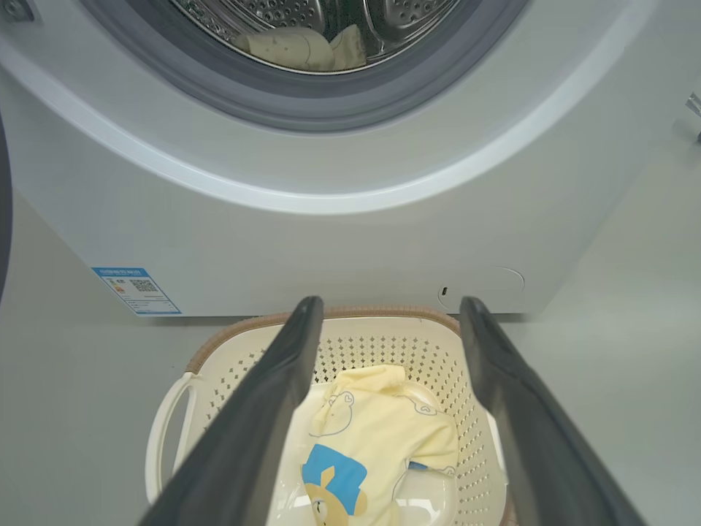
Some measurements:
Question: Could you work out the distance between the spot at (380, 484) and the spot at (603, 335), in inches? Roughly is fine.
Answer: Straight line: 15 inches.

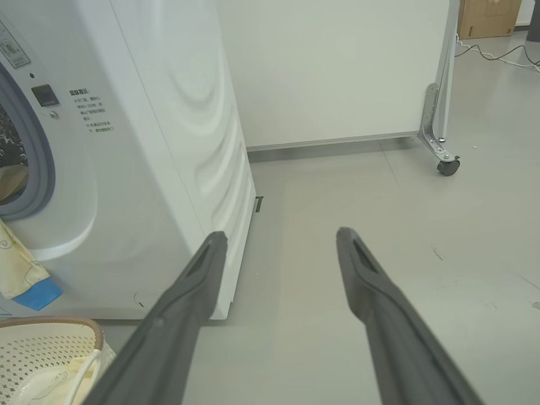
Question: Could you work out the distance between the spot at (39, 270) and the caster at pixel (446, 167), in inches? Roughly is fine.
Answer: Straight line: 40 inches.

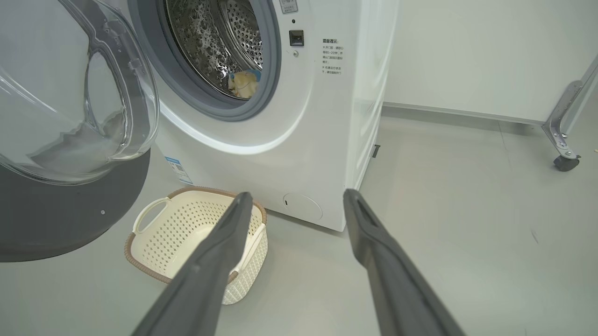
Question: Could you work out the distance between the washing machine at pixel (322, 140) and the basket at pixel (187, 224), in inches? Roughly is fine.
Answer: Straight line: 18 inches.

